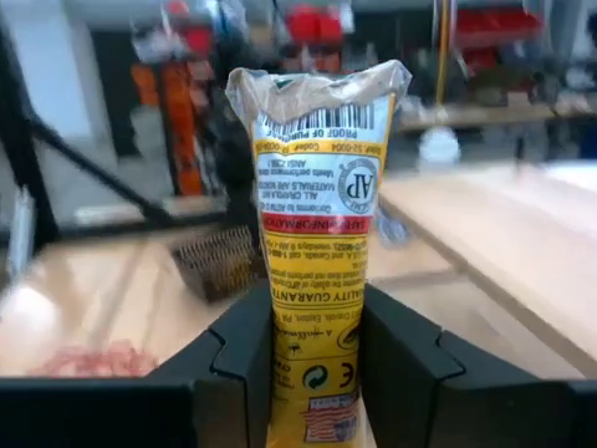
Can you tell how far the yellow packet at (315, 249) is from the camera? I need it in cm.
8.2 centimeters.
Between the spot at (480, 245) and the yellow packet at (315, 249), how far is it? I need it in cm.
24.9 centimeters
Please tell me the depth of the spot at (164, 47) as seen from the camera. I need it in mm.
It's 2288 millimeters away.
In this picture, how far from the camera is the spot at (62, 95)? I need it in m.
3.690 meters from the camera.
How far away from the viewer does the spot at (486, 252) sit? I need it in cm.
The depth is 28.8 centimeters.
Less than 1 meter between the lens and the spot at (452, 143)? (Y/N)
Y.
